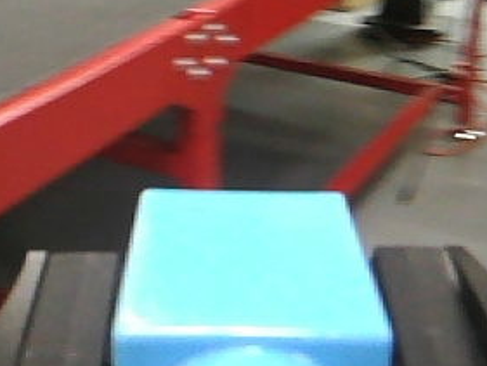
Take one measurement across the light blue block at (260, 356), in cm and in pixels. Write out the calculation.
Physical size ≈ 2.9 cm
Edge pixels: (113, 356), (389, 356)
Size in pixels = 389 − 113 = 276 px
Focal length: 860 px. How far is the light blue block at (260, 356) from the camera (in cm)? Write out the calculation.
Distance from the camera = focal length × physical size ÷ size in pixels = 860 × 2.9 ÷ 276 = 9.0 cm
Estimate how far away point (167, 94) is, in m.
0.991
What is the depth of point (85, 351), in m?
0.093
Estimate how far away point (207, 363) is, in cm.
8.9
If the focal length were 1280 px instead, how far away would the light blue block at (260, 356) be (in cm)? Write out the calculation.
Distance from the camera = focal length × physical size ÷ size in pixels = 1280 × 2.9 ÷ 276 = 13.4 cm
